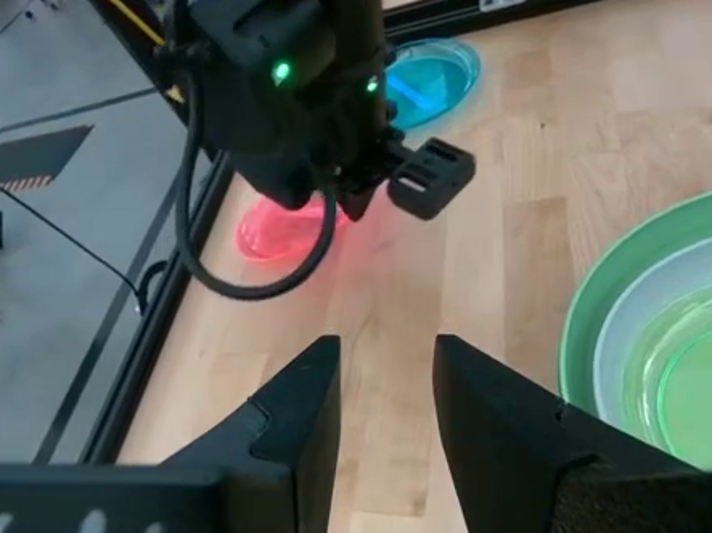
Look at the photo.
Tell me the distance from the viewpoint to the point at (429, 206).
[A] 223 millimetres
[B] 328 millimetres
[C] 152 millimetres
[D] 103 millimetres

[B]

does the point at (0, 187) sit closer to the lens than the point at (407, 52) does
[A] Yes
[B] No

[B]

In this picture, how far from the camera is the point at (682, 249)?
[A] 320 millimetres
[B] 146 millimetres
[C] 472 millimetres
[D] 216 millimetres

[A]

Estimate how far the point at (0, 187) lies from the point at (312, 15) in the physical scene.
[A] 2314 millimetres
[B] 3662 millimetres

[B]

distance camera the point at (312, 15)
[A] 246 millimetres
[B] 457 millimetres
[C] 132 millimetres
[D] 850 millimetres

[A]

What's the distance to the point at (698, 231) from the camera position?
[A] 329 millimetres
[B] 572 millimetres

[A]

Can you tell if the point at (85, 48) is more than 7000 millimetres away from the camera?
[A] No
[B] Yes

[A]

